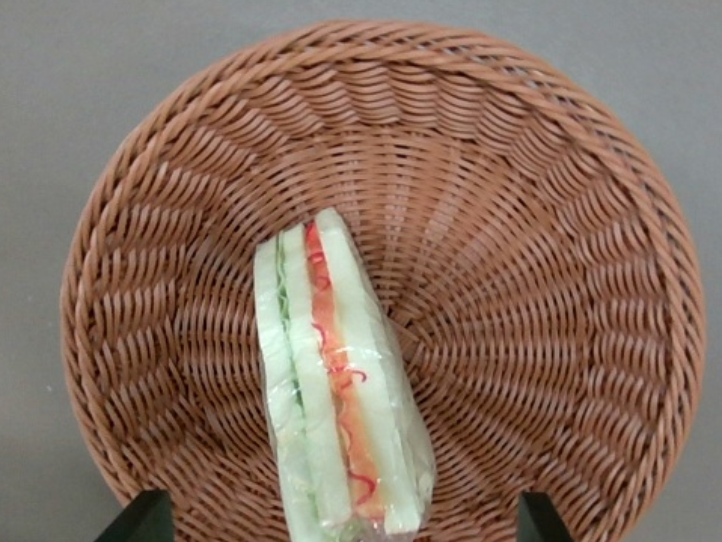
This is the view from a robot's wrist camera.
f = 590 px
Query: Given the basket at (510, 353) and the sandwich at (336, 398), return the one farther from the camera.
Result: the basket
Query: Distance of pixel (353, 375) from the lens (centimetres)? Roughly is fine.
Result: 23cm
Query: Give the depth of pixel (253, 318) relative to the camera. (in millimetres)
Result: 303mm
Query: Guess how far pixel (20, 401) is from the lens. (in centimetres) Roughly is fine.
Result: 34cm
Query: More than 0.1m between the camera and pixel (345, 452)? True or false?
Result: true
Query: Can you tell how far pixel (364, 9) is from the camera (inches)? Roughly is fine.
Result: 11in
